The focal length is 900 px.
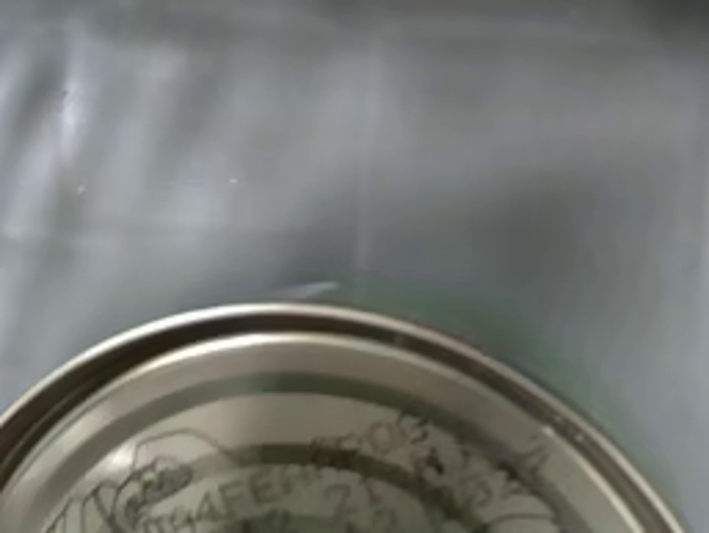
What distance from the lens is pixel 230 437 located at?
79mm

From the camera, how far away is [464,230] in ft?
0.344

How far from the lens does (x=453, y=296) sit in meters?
0.105

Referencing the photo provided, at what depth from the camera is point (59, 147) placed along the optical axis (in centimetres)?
11.4

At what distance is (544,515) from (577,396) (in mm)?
31

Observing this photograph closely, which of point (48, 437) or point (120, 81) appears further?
point (120, 81)

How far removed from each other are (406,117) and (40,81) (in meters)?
0.047

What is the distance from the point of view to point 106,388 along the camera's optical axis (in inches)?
3.23

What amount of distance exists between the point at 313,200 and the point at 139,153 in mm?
23

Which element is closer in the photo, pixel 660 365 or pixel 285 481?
pixel 285 481

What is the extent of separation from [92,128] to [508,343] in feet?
0.190

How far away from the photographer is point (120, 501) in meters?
0.082

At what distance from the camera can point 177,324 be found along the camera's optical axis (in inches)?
3.15

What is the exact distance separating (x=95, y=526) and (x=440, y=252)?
0.157ft

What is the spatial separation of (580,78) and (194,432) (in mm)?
58

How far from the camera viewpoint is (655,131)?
100mm

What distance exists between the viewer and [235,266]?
111 millimetres

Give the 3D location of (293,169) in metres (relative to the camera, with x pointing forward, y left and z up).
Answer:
(0.109, 0.007, 0.012)

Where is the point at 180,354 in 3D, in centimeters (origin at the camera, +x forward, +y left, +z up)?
(8.0, 1.5, -0.8)

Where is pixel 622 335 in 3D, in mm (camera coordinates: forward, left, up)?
(102, -31, -8)

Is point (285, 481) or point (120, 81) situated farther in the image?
point (120, 81)
